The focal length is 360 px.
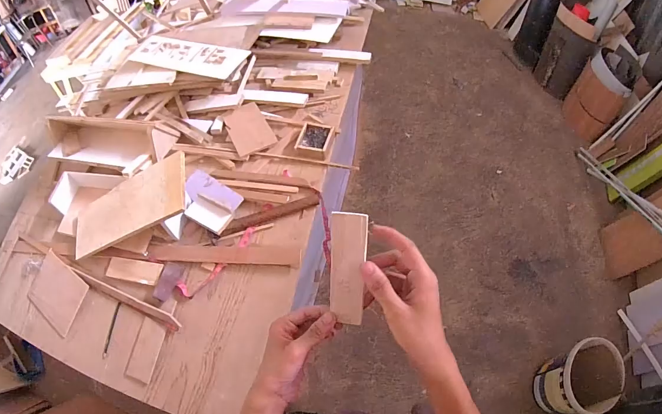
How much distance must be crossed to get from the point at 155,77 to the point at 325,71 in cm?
60.6

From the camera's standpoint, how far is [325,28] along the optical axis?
1240 mm

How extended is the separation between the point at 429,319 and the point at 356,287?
8.9 cm

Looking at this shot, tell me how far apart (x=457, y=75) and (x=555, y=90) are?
29.89 inches

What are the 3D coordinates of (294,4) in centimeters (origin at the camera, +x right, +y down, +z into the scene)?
(-14.6, -84.1, 132.3)

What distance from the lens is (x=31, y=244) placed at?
0.954 m

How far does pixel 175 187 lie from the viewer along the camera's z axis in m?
0.832

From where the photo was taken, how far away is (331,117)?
3.770ft

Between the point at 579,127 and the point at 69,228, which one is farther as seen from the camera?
the point at 579,127

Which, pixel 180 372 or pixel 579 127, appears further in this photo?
pixel 579 127

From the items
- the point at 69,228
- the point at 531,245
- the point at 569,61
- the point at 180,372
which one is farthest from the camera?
the point at 569,61

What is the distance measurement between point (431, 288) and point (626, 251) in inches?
77.40

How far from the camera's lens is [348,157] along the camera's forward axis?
6.651ft

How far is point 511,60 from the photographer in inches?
98.32

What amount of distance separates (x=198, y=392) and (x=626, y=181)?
8.140 ft

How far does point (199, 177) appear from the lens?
3.366 ft

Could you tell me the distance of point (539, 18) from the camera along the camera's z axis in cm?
214.9

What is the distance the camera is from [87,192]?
96.9cm

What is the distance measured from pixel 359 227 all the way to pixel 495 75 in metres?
2.602

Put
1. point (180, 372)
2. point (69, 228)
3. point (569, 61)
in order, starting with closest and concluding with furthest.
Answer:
point (180, 372)
point (69, 228)
point (569, 61)

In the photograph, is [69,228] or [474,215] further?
[474,215]

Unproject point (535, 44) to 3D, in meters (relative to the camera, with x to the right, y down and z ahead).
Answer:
(1.562, -1.303, 2.268)

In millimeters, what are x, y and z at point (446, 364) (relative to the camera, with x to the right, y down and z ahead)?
(123, 162, 340)
